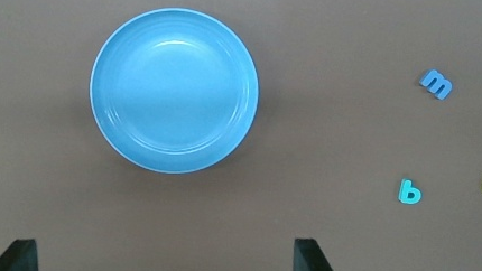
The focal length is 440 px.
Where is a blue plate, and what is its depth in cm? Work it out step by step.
Pixel: (174, 78)
Endpoints: (90, 91), (258, 91)
Apparent span = 258 - 90 = 168 px
Actual span ≈ 19.7 cm
Depth = focal length * actual span / apparent span = 440 * 19.7 / 168 = 51.6 cm
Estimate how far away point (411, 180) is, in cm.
55.8
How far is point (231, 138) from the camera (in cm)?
52.3
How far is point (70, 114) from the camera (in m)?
0.538
